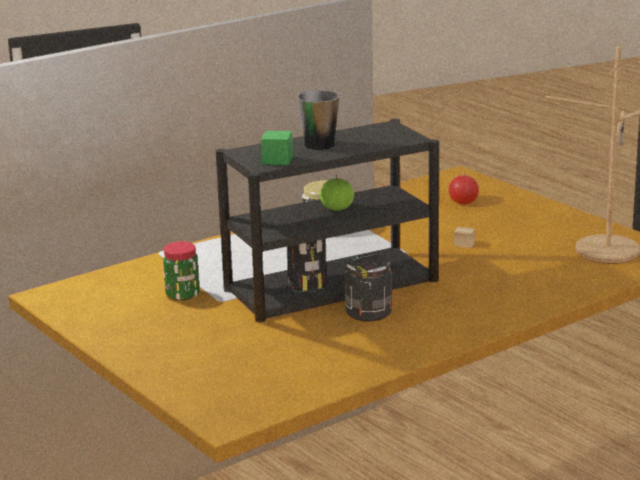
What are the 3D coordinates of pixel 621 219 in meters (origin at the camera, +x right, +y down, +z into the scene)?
(1.095, -0.074, 5.120)

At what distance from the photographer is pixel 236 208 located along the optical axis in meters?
3.38

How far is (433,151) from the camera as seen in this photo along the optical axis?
2588mm

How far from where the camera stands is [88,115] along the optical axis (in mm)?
3066

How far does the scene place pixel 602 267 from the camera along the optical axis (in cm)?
273.6

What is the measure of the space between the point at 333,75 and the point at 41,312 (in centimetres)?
113.1

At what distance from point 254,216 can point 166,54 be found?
0.80 meters

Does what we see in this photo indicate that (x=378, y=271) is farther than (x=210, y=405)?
Yes

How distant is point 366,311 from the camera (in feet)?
8.28

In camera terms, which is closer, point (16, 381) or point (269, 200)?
point (16, 381)

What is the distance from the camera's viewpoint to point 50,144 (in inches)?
119.30

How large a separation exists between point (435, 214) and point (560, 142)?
343.4 centimetres

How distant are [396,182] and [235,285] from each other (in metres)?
0.38

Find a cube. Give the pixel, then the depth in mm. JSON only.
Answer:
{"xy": [277, 147], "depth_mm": 2477}

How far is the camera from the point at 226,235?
2.62 meters

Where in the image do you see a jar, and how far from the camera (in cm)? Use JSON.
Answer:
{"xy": [368, 288], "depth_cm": 250.7}

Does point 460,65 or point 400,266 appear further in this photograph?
point 460,65

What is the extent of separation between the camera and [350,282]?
252.0 centimetres

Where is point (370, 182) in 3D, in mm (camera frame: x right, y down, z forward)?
(130, -147, 3617)
